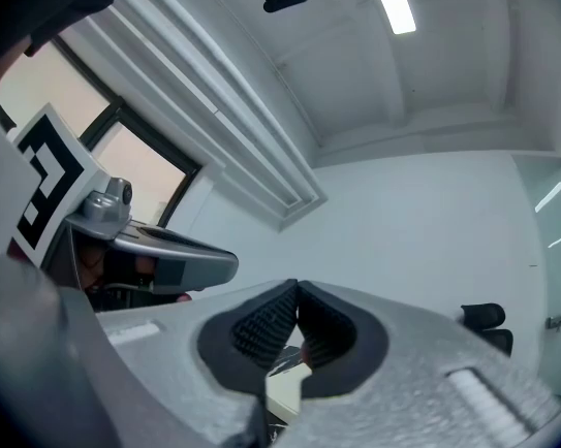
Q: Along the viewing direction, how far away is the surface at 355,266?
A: roughly 120 cm
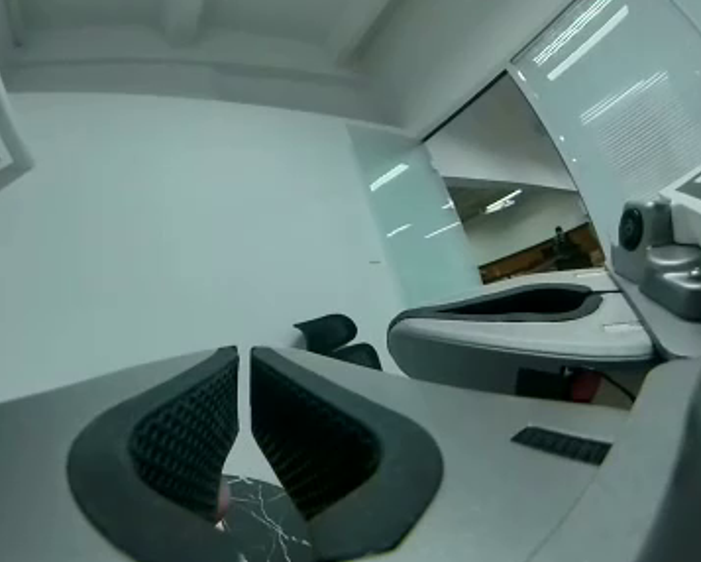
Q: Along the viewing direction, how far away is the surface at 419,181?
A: roughly 238 cm
